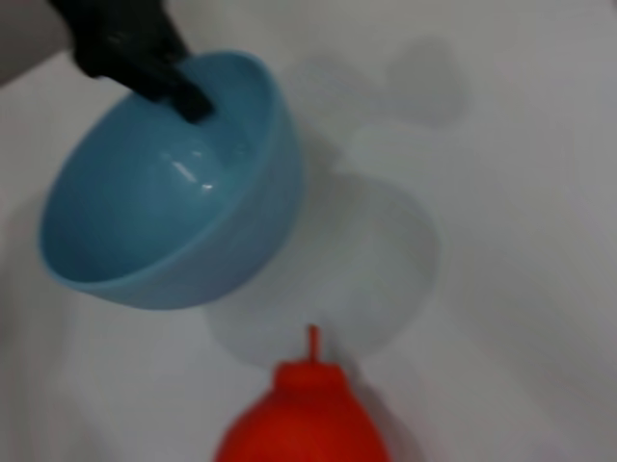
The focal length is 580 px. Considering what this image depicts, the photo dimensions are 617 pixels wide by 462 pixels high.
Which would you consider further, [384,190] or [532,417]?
[384,190]

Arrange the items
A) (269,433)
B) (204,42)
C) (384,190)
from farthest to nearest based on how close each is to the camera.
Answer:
1. (204,42)
2. (384,190)
3. (269,433)

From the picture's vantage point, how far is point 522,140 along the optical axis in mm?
372

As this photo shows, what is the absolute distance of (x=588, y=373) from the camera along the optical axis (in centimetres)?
27.6

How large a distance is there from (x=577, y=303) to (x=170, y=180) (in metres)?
0.239

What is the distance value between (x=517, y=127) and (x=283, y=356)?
0.684 ft

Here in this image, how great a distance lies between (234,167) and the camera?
0.360 meters

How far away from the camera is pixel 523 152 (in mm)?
366

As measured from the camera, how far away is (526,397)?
0.914 feet

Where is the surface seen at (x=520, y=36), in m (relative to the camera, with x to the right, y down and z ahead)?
(0.150, -0.144, 0.432)

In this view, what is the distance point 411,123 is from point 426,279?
130 millimetres

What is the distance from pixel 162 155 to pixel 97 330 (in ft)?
0.413

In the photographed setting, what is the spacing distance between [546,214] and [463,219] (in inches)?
1.79

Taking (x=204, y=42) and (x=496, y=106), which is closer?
(x=496, y=106)

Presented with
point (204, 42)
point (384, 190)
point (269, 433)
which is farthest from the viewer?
point (204, 42)

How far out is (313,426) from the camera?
0.818ft

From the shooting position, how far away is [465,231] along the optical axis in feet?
1.129

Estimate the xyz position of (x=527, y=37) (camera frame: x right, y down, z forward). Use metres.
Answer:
(0.155, -0.142, 0.429)

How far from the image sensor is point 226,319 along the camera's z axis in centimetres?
35.9

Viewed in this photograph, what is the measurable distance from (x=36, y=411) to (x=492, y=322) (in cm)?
27.8

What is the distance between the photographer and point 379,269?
0.346 meters

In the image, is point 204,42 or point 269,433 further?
point 204,42

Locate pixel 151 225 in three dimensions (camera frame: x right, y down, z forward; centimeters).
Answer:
(-9.6, -0.4, 34.5)
